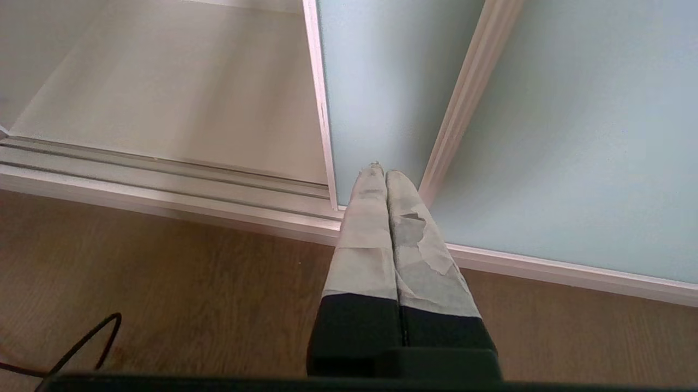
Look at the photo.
**Question:** Depth check: is the spot at pixel (296, 131) in front of the spot at pixel (559, 106) from the camera's point of view? (Y/N)
**Answer:** N

**Question:** Depth check: is the spot at pixel (491, 81) in front of the spot at pixel (575, 40) from the camera's point of view? (Y/N)
**Answer:** N

**Question:** Where along the depth axis is the spot at pixel (79, 212), counting from the camera? No need to be exact.
**Answer:** about 27 inches

**Question:** From this vantage point, how far off is the spot at pixel (176, 200)? No need to be exact.
**Answer:** about 27 inches

